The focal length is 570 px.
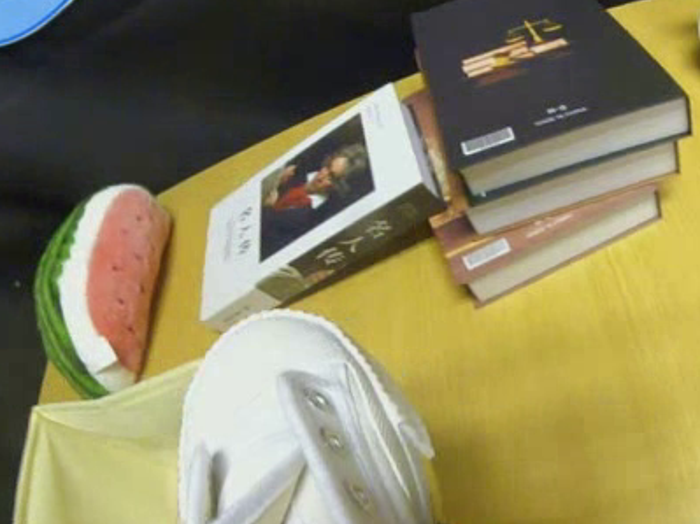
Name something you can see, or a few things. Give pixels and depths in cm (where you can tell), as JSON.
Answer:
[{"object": "white canvas shoe", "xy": [306, 472]}, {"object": "single book", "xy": [318, 205], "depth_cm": 51.1}, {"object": "watermelon-slice toy", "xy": [104, 288], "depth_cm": 58.6}]

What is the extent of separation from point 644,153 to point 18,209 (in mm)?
933

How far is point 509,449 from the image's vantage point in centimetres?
36.1

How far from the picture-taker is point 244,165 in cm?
74.2

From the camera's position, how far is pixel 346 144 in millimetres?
537

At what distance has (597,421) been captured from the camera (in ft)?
1.121

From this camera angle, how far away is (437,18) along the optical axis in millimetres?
525

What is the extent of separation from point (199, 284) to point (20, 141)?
0.448 meters

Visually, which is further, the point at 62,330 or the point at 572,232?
the point at 62,330

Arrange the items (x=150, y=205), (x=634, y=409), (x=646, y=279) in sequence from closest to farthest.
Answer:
(x=634, y=409), (x=646, y=279), (x=150, y=205)

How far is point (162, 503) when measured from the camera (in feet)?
1.372

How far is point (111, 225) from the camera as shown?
0.623 metres

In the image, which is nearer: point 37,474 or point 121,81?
point 37,474

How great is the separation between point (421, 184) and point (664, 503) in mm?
315

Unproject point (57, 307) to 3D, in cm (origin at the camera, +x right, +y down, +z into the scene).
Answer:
(-32.1, 5.1, 56.9)

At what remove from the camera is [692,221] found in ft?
1.291

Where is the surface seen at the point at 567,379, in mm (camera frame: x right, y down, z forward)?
(150, 93, 372)

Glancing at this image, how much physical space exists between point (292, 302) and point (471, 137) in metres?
0.260
